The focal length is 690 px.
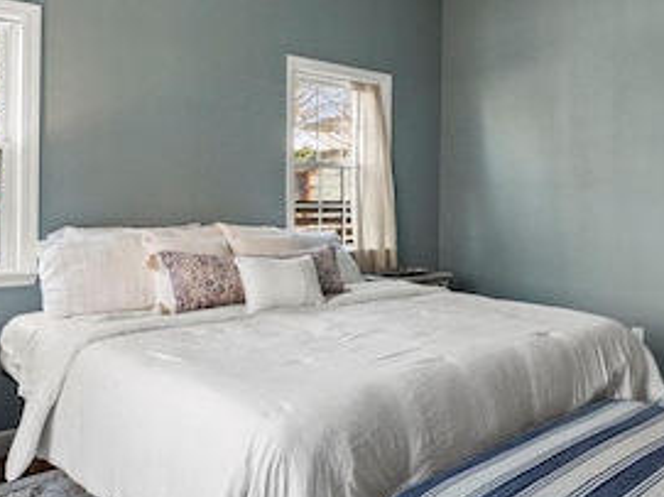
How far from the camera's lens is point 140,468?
2.29 metres

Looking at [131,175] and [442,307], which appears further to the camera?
[131,175]

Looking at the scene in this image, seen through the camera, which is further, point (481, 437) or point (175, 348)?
point (175, 348)

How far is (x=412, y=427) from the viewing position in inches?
80.8

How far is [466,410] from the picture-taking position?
217 centimetres

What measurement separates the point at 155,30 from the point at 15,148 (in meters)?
0.93

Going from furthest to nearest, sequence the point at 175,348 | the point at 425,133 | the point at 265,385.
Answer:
1. the point at 425,133
2. the point at 175,348
3. the point at 265,385

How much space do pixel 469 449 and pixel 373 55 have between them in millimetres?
3410

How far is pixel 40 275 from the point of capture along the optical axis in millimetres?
3467

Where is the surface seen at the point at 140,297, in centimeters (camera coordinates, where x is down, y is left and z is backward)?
(21, 83, -344)

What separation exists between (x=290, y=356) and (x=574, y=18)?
316cm

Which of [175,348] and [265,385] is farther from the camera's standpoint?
[175,348]

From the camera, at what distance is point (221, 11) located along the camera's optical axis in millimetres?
4185

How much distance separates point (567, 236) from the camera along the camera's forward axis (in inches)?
176

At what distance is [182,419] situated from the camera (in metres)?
2.15

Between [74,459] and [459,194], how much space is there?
3.37m

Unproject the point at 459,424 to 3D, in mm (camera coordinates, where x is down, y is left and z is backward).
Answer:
(541, -405, -2146)

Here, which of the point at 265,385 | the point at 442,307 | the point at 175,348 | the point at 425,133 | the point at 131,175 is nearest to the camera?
the point at 265,385

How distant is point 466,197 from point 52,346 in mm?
3160

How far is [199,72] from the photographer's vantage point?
414cm

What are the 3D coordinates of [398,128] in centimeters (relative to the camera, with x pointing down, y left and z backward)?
(-91, -52, -513)

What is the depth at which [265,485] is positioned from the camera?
1844mm

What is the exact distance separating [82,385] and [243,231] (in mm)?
1296
